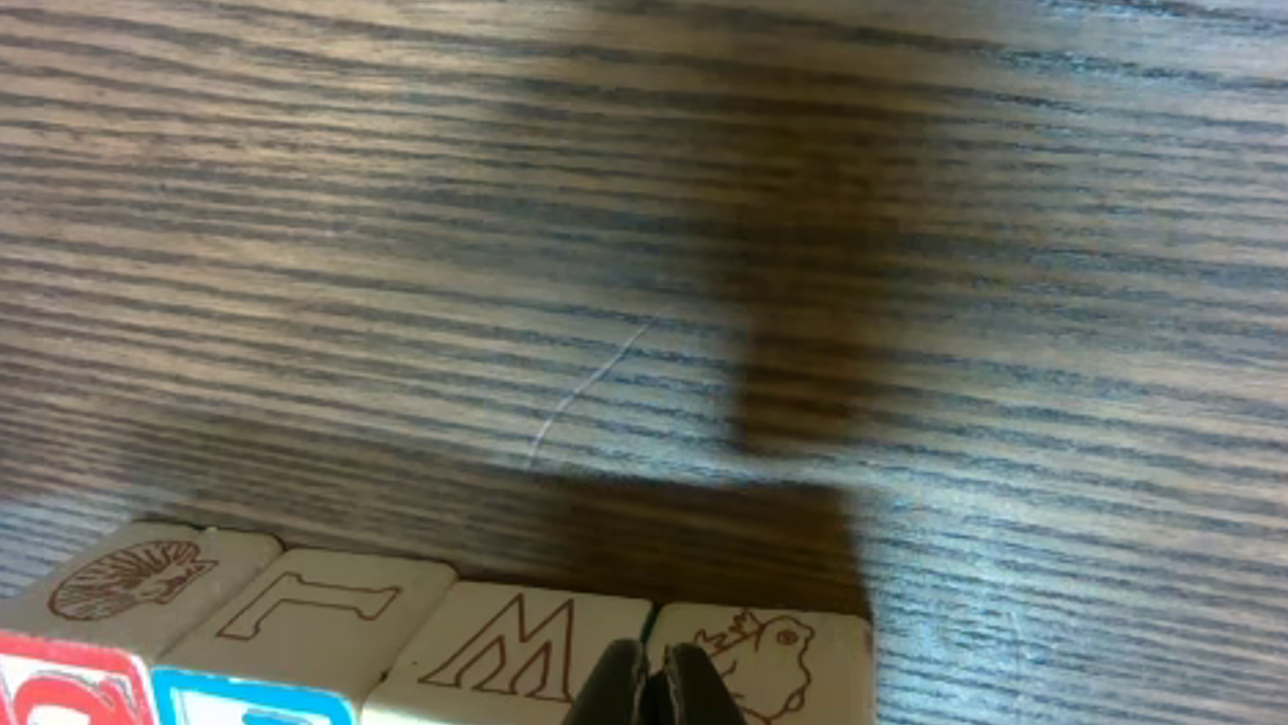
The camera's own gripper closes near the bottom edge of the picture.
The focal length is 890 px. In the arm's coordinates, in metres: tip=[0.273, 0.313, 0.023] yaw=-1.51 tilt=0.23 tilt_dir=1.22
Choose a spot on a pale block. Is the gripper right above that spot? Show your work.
Pale block: at (789, 657)
Spot straight below the gripper: (698, 545)
Error right in the image ≈ 0.013 m
Error up in the image ≈ -0.009 m
Image right, in the arm's axes = (cos(yaw), sin(yaw)) = (cos(-1.51), sin(-1.51)) = (0.061, -0.998)
Image up, in the arm's axes = (-sin(yaw), cos(yaw)) = (0.998, 0.061)
Move = error right * image right + error up * image up = 0.013 * (0.061, -0.998) + (-0.009) * (0.998, 0.061) = (-0.008, -0.014) m
Goal = tip + move = (0.273, 0.313) + (-0.008, -0.014) = (0.265, 0.299) m
Length of the move = sqrt((-0.008)^2 + (-0.014)^2) = 0.016 m
Lined up (within 0.02 m)? 0.016 < 0.02, so yes
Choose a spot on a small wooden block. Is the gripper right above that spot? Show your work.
Small wooden block: at (64, 646)
Spot straight below the gripper: (698, 545)
Error right in the image ≈ -0.079 m
Error up in the image ≈ -0.009 m
Image right, in the arm's axes = (cos(yaw), sin(yaw)) = (cos(-1.51), sin(-1.51)) = (0.061, -0.998)
Image up, in the arm's axes = (-sin(yaw), cos(yaw)) = (0.998, 0.061)
Move = error right * image right + error up * image up = -0.079 * (0.061, -0.998) + (-0.009) * (0.998, 0.061) = (-0.014, 0.078) m
Goal = tip + move = (0.273, 0.313) + (-0.014, 0.078) = (0.259, 0.391) m
Length of the move = sqrt((-0.014)^2 + 0.078^2) = 0.079 m
Lined up (within 0.02 m)? 0.079 >= 0.02, so no
